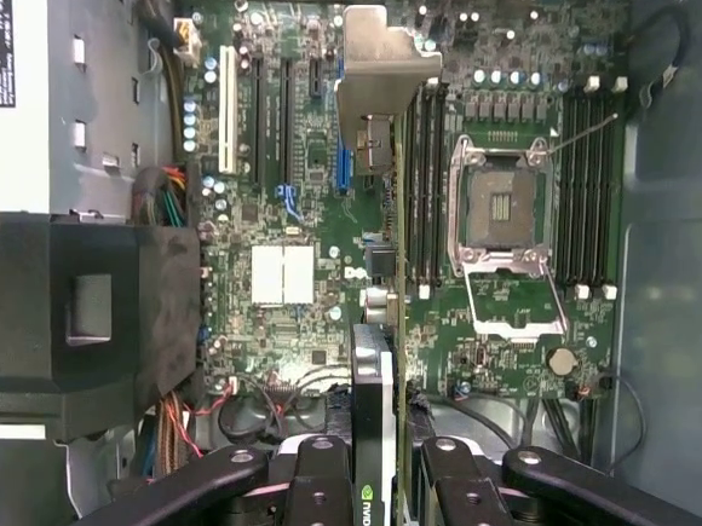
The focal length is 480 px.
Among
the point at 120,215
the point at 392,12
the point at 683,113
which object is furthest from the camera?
the point at 392,12

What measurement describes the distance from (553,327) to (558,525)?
235 millimetres

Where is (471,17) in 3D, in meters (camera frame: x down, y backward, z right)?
(-0.173, -0.332, 0.085)

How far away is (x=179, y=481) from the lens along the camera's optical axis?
88 mm

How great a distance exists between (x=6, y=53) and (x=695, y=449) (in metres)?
0.399

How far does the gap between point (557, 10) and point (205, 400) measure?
385 millimetres

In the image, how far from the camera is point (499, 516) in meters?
0.077

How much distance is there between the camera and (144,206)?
10.79 inches

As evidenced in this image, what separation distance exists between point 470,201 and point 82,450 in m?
0.282

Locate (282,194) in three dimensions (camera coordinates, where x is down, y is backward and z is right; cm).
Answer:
(-4.8, -33.3, -4.8)

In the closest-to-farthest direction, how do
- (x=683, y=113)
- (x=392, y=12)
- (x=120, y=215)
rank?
1. (x=120, y=215)
2. (x=683, y=113)
3. (x=392, y=12)

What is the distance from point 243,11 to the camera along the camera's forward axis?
13.25 inches

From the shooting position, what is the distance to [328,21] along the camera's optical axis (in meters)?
0.339

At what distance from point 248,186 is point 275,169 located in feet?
0.075

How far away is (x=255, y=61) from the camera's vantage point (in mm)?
335

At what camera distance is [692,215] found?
0.282 metres

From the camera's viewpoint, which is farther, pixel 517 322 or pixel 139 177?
pixel 517 322

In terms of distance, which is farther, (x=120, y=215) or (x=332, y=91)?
(x=332, y=91)

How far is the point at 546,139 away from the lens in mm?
346

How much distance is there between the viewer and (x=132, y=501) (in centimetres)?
8.1

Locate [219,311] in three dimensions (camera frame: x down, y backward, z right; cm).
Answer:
(3.5, -34.9, -9.6)

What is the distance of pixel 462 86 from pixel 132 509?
0.335 metres

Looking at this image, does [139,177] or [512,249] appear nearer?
[139,177]
